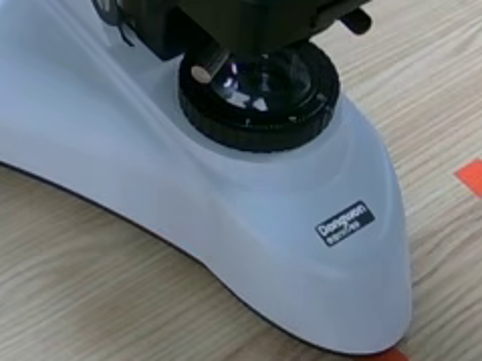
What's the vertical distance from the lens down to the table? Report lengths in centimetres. 30.4 cm
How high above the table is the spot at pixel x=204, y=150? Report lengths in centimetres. 7.2 cm
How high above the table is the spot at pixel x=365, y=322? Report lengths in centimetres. 2.6 cm
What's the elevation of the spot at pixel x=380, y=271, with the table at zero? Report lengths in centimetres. 4.3 cm
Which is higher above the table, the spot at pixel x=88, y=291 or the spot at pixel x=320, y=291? the spot at pixel x=320, y=291
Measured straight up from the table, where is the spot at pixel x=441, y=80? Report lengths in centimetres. 0.0 cm
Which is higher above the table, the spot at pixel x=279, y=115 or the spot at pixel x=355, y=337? the spot at pixel x=279, y=115
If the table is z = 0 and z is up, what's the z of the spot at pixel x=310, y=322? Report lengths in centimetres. 2.5 cm
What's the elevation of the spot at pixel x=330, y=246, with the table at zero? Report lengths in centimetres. 5.3 cm
